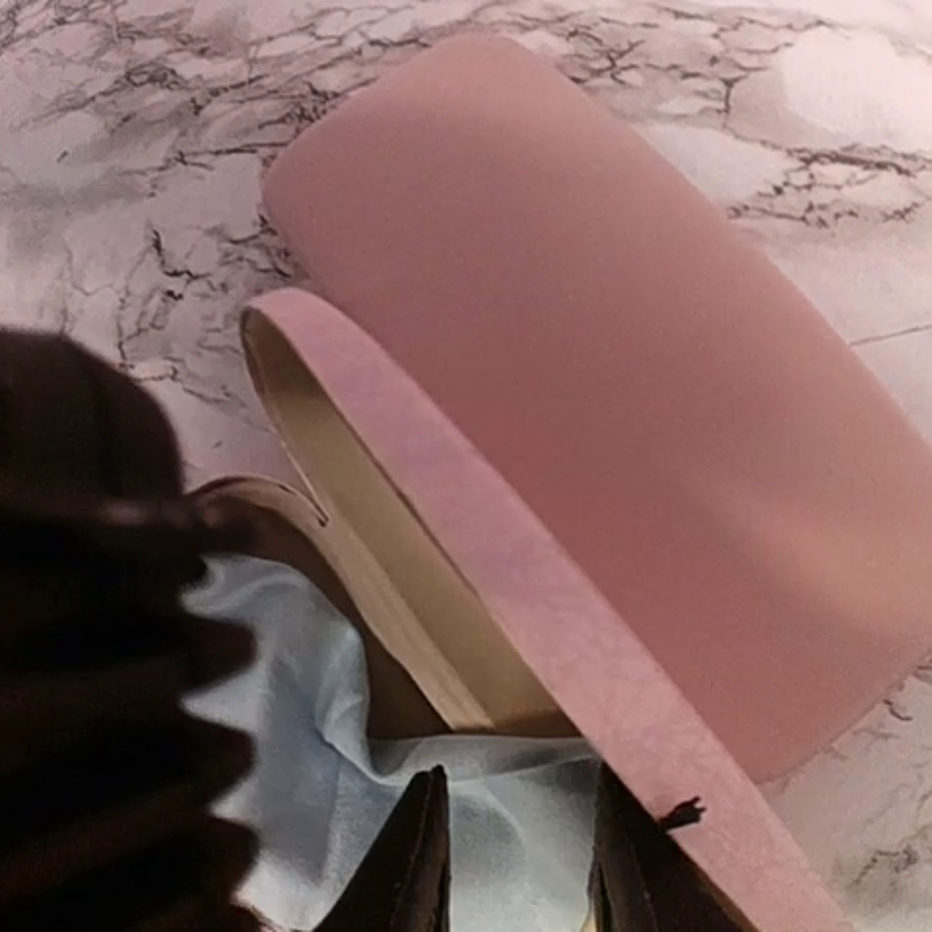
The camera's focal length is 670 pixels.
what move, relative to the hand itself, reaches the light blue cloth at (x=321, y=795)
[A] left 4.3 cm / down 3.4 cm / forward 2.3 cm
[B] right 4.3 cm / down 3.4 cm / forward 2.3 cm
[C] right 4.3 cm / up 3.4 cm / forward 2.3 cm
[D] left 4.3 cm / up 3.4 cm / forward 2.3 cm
[A]
